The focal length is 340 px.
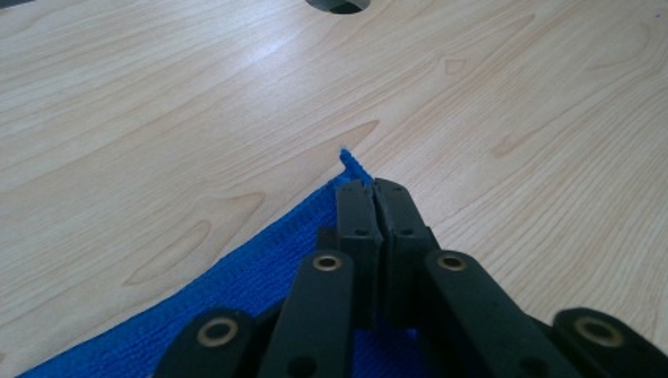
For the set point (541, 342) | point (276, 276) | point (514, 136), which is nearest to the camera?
point (541, 342)

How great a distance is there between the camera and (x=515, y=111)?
0.646ft

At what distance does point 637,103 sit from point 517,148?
10.5cm

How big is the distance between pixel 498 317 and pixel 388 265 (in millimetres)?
29

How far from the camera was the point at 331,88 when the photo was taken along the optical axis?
0.189 meters

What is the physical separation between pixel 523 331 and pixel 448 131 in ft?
0.470

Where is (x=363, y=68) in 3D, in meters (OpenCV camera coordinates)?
(0.017, -0.071, 0.201)

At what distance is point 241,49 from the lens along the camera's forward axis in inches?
7.78

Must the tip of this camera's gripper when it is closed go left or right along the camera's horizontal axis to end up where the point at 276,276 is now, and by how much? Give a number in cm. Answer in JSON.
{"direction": "left", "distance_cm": 2.9}

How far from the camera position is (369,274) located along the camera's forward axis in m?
0.081

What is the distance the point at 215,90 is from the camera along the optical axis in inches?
7.02

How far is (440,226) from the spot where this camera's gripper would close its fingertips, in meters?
0.054

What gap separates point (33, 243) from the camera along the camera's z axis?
127 millimetres

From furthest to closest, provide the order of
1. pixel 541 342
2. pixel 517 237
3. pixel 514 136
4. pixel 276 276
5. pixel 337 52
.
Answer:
pixel 337 52 → pixel 514 136 → pixel 517 237 → pixel 276 276 → pixel 541 342

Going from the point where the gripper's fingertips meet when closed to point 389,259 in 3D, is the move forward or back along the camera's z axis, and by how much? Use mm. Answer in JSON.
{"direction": "back", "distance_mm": 33}

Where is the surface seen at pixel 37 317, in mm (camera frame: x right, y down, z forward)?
(-101, 43, 115)

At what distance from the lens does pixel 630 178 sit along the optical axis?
0.588 feet

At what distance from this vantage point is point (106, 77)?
0.175 m

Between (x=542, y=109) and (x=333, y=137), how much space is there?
12.9 cm

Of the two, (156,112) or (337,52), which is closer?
(156,112)

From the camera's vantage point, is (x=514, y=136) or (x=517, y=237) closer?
(x=517, y=237)

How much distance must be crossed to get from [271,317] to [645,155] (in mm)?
228

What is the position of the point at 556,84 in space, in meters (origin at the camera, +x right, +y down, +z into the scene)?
(0.141, -0.066, 0.215)

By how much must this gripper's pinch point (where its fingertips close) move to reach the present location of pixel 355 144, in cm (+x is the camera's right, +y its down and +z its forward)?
(0.1, -3.0, 5.7)

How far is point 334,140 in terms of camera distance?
170 millimetres

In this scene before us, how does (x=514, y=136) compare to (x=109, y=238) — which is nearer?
(x=109, y=238)

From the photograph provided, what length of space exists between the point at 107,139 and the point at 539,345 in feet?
0.578
